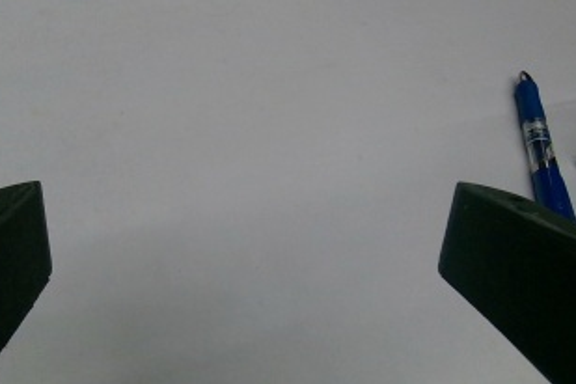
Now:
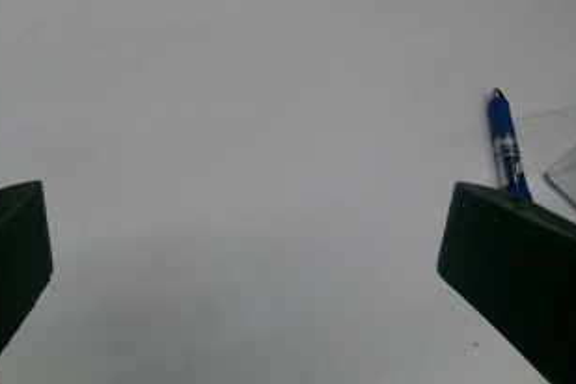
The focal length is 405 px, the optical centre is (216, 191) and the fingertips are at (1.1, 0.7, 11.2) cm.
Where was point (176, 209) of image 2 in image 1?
[190, 196]
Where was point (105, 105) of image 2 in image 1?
[118, 88]
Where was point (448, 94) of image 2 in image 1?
[472, 77]
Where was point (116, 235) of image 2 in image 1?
[129, 222]
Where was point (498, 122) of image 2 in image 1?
[526, 106]
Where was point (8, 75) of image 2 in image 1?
[19, 58]
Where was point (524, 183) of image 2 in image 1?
[556, 168]
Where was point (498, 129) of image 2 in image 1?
[526, 113]
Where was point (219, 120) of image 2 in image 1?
[233, 104]
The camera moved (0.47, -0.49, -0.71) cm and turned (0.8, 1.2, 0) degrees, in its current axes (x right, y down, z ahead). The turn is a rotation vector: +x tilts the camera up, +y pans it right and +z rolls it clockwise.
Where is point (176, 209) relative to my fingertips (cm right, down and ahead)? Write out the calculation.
Match in image 1: (190, 196)
Lens distortion: small
With the camera's turn undone = (190, 196) rotated by (-0.8, -1.2, 0) degrees = (181, 202)
Parallax in y = 202 - 209 = -7 px, too small to triangulate
Depth by eye ~ 20.3 cm
Right of the camera = (x - centre x) * depth / focal length = (176 - 216) * 20.3 / 405 = -2.0 cm
Down from the camera = (y - centre y) * depth / focal length = (209 - 191) * 20.3 / 405 = 0.9 cm
Offset = (right, down, depth) - fingertips = (-2.0, 0.9, 20.3) - (1.1, 0.7, 11.2) = (-3.1, 0.2, 9.1) cm
Between the fingers? no
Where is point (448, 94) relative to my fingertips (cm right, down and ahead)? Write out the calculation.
Match in image 1: (472, 77)
Lens distortion: small, but the point shifts too little to triangulate reliably
Depth by eye ~ 28.7 cm
Right of the camera ~ 16.6 cm
Down from the camera ~ -6.9 cm
Offset = (right, down, depth) - fingertips = (16.6, -6.9, 28.7) - (1.1, 0.7, 11.2) = (15.5, -7.6, 17.5) cm
Between the fingers? no
